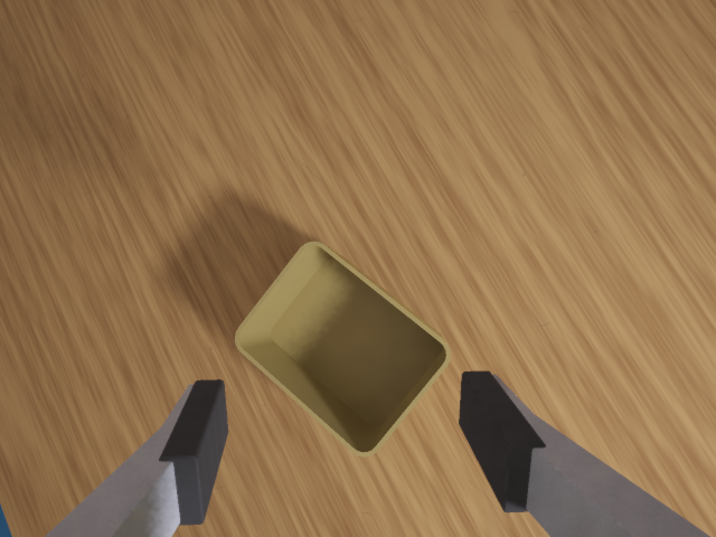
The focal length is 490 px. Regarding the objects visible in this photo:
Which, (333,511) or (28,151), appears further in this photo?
(28,151)

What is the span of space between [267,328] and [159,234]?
0.372ft

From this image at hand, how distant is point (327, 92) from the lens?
1.122ft

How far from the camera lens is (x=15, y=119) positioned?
14.90 inches

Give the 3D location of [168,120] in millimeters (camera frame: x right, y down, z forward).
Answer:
(-144, -112, 358)

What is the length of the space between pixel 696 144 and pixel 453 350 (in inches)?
7.47

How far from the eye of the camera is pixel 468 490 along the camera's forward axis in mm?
308

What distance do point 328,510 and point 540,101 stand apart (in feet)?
0.982

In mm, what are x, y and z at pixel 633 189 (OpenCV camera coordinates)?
(167, -48, 309)

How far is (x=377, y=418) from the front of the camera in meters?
0.316

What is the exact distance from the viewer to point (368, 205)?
33.1 centimetres

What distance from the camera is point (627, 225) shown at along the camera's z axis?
1.011 feet

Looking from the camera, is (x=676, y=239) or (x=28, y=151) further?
(x=28, y=151)

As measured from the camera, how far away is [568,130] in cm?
31.7

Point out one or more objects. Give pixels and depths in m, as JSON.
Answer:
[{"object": "bin", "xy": [342, 347], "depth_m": 0.323}]

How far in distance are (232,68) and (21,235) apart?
21.3 centimetres

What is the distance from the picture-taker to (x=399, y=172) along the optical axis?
33.0 centimetres
